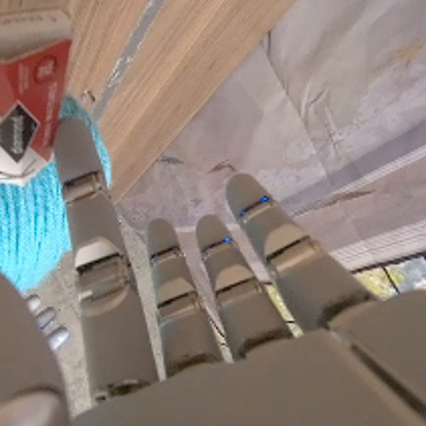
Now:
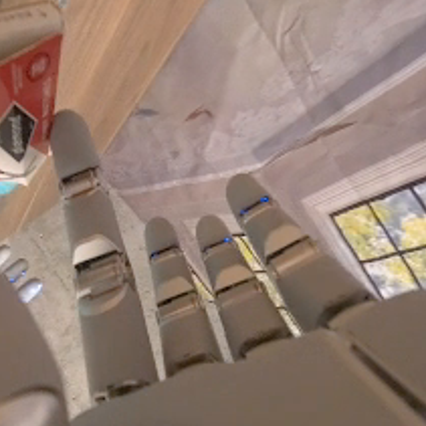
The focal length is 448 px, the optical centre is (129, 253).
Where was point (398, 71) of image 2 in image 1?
[417, 149]
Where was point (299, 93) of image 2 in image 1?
[321, 159]
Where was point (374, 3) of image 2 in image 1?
[396, 86]
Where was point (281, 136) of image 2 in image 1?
[302, 195]
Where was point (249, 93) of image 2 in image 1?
[273, 154]
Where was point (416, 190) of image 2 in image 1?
out of view
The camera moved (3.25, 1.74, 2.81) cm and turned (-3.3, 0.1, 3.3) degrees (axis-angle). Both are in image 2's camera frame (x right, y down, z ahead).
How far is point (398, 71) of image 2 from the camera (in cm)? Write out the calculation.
Match in image 1: (417, 149)
Lens distortion: small, but non-square pixels can throw off triangulation
Depth by eye ≈ 42.5 cm
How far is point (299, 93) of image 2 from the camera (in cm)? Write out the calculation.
Match in image 1: (321, 159)
Lens distortion: small, but non-square pixels can throw off triangulation
Depth by eye ≈ 51.4 cm
